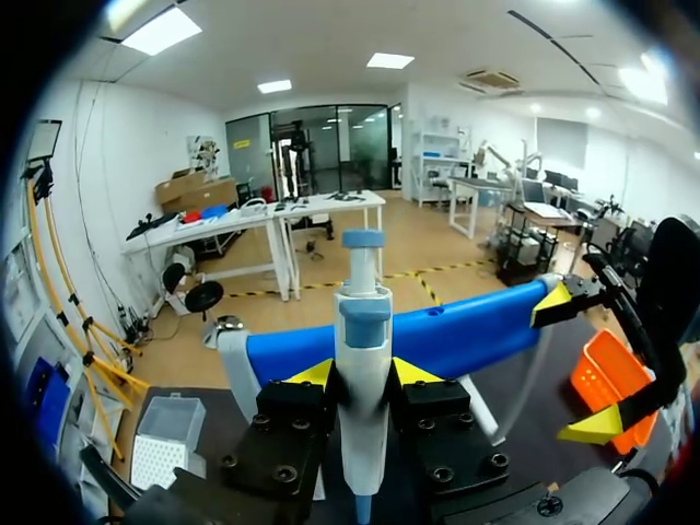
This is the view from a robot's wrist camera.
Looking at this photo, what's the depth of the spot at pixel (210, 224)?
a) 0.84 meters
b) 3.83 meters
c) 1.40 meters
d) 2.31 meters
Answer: c
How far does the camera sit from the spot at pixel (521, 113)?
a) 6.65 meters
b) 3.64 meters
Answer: b
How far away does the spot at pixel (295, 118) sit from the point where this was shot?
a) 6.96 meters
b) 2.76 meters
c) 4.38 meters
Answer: c
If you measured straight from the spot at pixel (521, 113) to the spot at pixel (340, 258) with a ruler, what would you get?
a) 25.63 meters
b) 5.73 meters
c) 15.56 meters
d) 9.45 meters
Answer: b
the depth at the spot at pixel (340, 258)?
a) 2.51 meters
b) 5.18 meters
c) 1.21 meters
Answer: a
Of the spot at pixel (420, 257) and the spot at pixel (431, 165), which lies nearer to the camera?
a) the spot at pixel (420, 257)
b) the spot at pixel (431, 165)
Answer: a
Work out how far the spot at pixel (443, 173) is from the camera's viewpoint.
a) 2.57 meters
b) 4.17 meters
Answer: b
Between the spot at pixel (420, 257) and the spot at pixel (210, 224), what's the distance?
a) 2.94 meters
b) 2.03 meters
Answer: b
